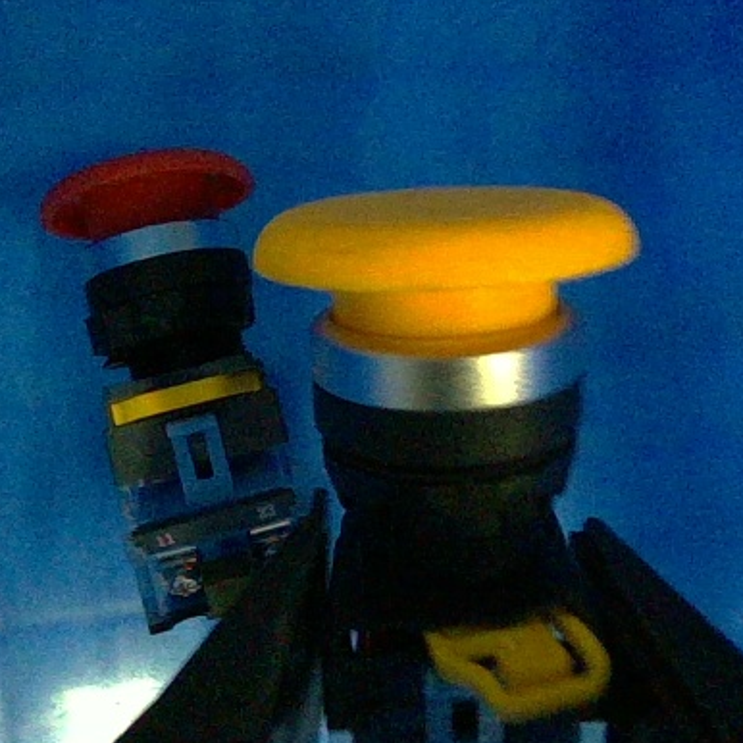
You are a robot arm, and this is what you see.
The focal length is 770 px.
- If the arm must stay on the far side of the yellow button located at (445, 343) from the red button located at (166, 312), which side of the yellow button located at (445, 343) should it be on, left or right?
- Right.
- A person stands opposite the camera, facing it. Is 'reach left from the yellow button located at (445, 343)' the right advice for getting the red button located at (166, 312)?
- No.
